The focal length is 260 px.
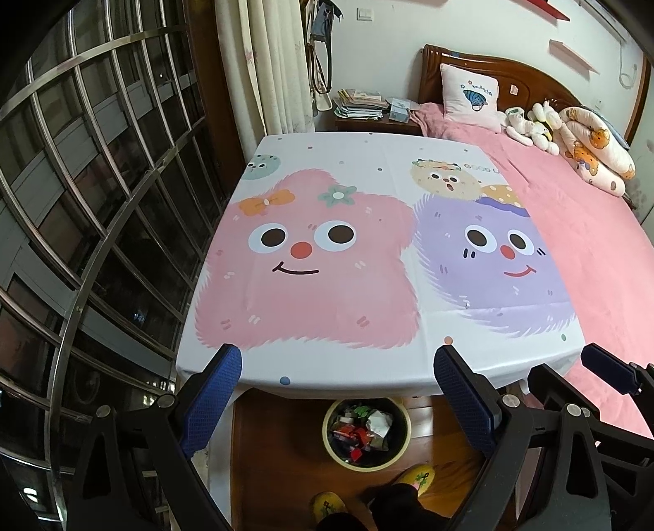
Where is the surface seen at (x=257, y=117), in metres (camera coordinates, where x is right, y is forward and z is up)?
(-0.240, 0.747, 0.512)

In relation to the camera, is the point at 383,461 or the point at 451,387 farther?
the point at 383,461

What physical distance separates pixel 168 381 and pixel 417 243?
29.35 inches

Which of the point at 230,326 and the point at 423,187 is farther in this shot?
the point at 423,187

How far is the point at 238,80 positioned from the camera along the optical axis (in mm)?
622

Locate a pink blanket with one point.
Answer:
(575,228)

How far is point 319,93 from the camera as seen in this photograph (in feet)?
3.429

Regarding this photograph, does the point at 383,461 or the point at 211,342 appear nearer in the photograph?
the point at 211,342

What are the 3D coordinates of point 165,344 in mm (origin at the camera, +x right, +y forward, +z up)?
(-465, 600, -218)

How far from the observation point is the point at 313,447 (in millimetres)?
734

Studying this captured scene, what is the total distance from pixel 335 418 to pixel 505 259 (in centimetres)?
64.8

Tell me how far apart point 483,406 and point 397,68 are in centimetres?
174.7

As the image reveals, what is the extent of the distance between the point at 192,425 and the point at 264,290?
309mm

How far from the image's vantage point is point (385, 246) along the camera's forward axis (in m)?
0.404

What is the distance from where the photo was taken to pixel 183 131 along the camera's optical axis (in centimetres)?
64.9

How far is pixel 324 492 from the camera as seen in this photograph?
2.022 feet

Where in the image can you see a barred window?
[79, 204]

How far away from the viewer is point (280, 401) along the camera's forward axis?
844 millimetres

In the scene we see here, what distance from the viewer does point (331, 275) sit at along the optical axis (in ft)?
1.231
